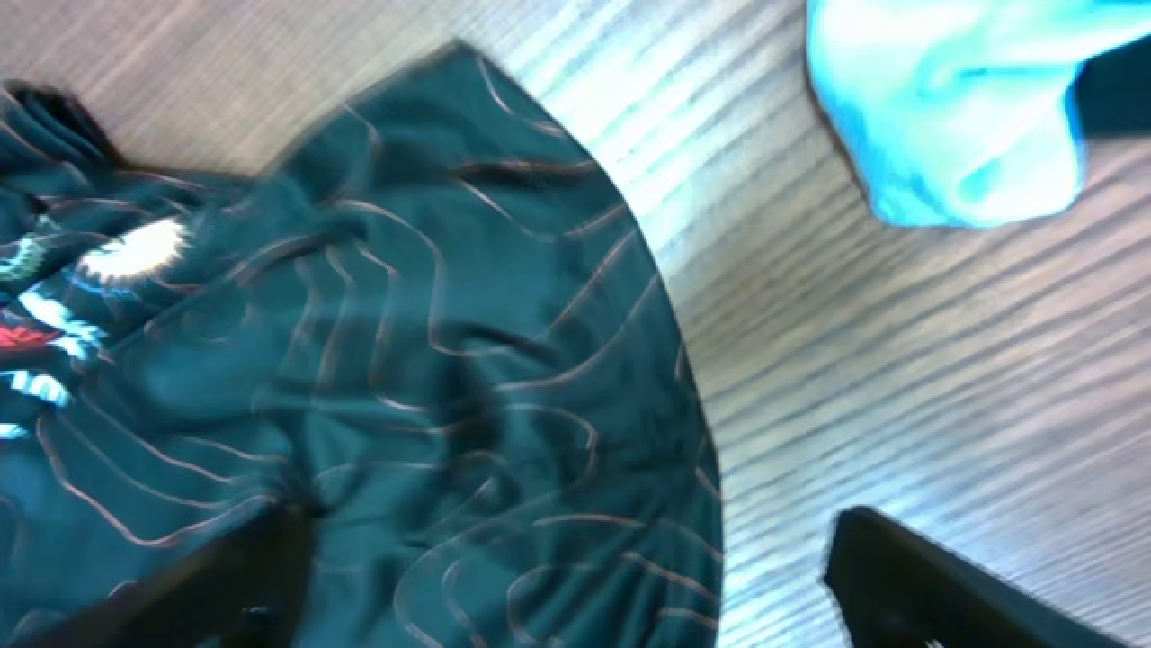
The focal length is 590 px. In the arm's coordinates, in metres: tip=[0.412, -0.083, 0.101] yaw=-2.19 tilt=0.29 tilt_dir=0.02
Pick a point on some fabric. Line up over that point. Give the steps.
Fabric: pixel (362, 333)
Where the gripper would land: (627, 365)
Gap right in the image ≈ -0.089 m
Gap up in the image ≈ 0.010 m
Image right, in the arm's axes = (cos(yaw), sin(yaw)) = (cos(-2.19), sin(-2.19)) = (-0.580, -0.814)
Image up, in the arm's axes = (-sin(yaw), cos(yaw)) = (0.814, -0.580)
Move = gap right · image right + gap up · image up = -0.089 · (-0.580, -0.814) + 0.010 · (0.814, -0.580) = (0.060, 0.067) m
Target = tip + move = (0.412, -0.083) + (0.060, 0.067) = (0.472, -0.016) m
Length of the move = √(0.060² + 0.067²) = 0.090 m
Lined up to begin with (within 0.02 m)? 0.090 ≥ 0.02, so no
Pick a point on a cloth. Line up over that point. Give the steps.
Cloth: pixel (945, 74)
Where the gripper would land: (627, 365)
Gap right in the image ≈ 0.080 m
Gap up in the image ≈ 0.086 m
Image right, in the arm's axes = (cos(yaw), sin(yaw)) = (cos(-2.19), sin(-2.19)) = (-0.580, -0.814)
Image up, in the arm's axes = (-sin(yaw), cos(yaw)) = (0.814, -0.580)
Move = gap right · image right + gap up · image up = 0.080 · (-0.580, -0.814) + 0.086 · (0.814, -0.580) = (0.024, -0.115) m
Target = tip + move = (0.412, -0.083) + (0.024, -0.115) = (0.436, -0.198) m
Length of the move = √(0.024² + (-0.115)²) = 0.117 m
Lined up to begin with (within 0.02 m)? 0.117 ≥ 0.02, so no
